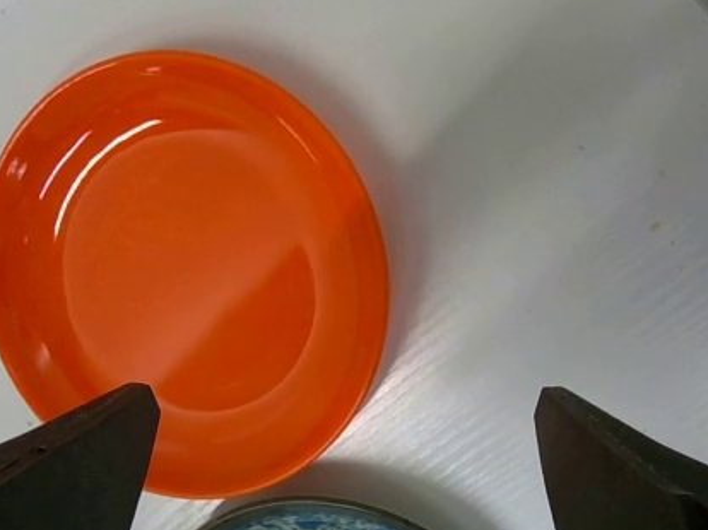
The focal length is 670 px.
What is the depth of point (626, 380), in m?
0.211
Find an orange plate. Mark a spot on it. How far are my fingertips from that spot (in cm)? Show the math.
Where the fingertips would meet: pixel (342, 404), depth ≈ 14.9 cm
Orange plate: pixel (180, 241), depth ≈ 23.2 cm
Ahead = object depth − fingertip depth = 23.2 − 14.9 = 8.3 cm
Right of the fingertips ≈ -5.9 cm
Down from the fingertips ≈ -4.5 cm
Total distance = √(ahead² + right² + down²) = √(8.3² + (-5.9)² + (-4.5)²) = 11.1 cm
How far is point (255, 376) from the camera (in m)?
0.234
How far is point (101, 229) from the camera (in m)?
0.237
